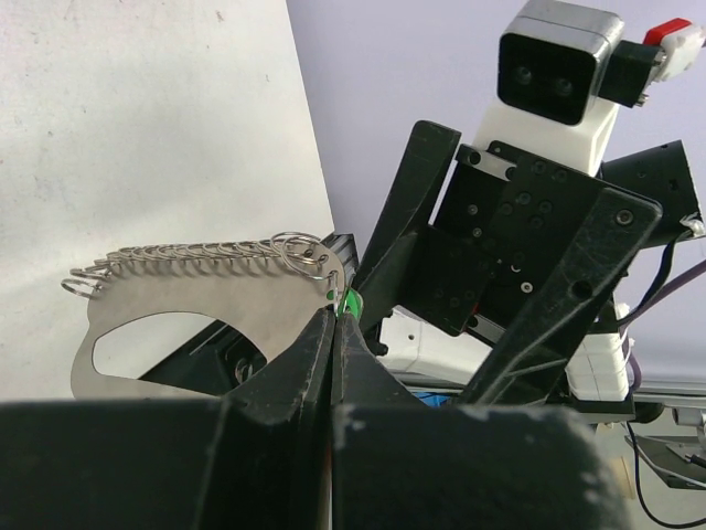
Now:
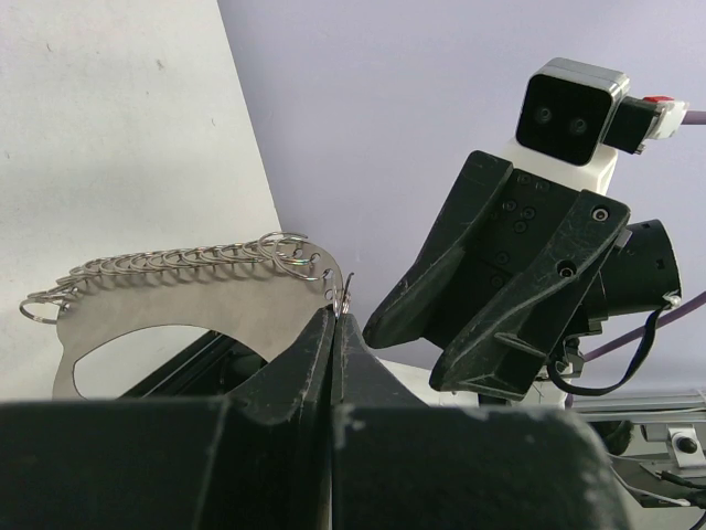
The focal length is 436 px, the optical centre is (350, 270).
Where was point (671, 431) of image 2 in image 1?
[703, 416]
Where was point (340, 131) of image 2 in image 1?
[392, 92]
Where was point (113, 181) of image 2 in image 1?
[176, 138]
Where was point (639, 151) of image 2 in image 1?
moved
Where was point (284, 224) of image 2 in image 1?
[328, 185]
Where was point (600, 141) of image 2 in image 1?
moved
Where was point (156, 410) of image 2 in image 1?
on the gripper
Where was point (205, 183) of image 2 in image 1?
[259, 142]
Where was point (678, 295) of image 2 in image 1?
moved
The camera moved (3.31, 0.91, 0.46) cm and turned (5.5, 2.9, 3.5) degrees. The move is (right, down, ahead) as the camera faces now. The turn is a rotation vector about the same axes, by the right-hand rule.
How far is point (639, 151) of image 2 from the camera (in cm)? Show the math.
Same point in image 1: it moved, so can't triangulate
Estimated depth ≈ 20.8 cm
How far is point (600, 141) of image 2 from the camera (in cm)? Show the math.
Same point in image 1: it moved, so can't triangulate
Estimated depth ≈ 21.1 cm
